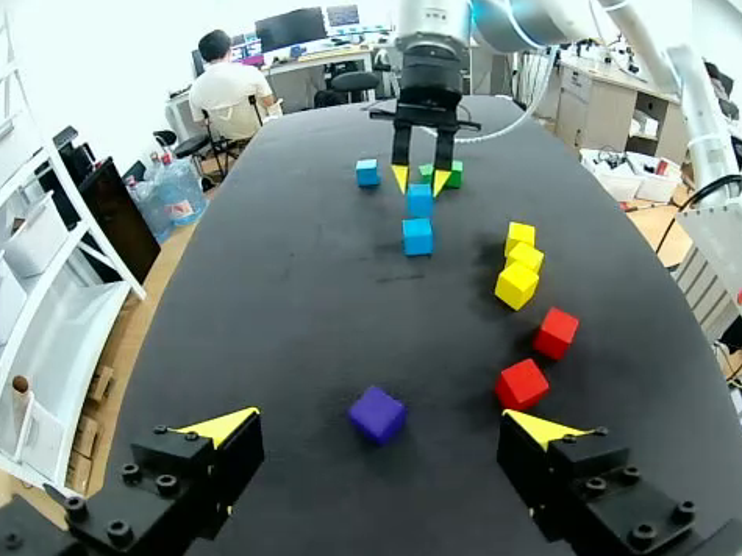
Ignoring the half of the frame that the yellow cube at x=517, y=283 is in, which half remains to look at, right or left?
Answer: Left.
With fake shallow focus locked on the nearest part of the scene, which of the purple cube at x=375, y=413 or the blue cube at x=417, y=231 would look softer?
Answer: The blue cube.
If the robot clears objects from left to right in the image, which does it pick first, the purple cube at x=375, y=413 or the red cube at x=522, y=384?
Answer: The purple cube.
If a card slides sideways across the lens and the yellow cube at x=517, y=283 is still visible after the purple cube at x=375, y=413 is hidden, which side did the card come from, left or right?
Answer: Left.
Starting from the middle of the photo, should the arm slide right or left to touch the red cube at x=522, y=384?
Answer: Right.
